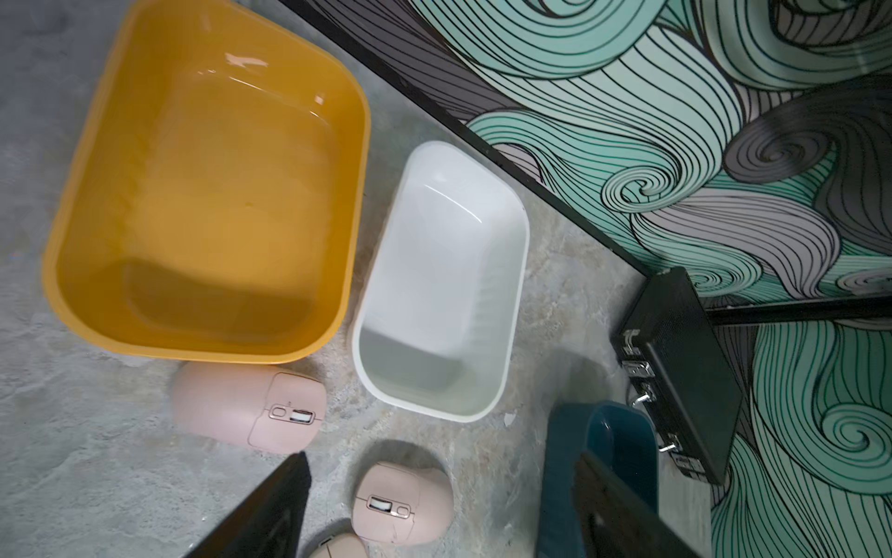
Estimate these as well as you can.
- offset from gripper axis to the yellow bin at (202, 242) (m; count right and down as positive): [-0.19, 0.00]
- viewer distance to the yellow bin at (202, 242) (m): 0.25
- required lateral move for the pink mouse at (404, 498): left
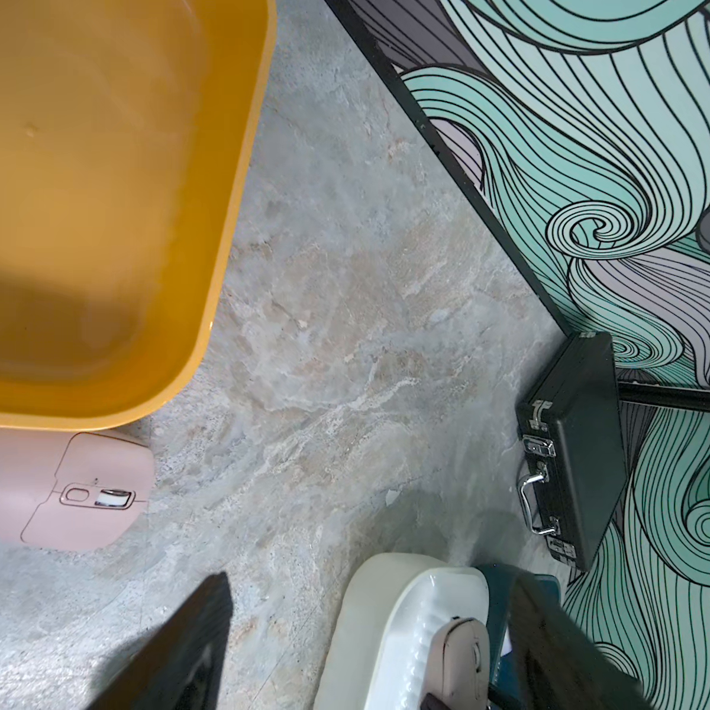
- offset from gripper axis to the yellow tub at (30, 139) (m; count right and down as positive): [-0.16, -0.09]
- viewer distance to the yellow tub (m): 0.19
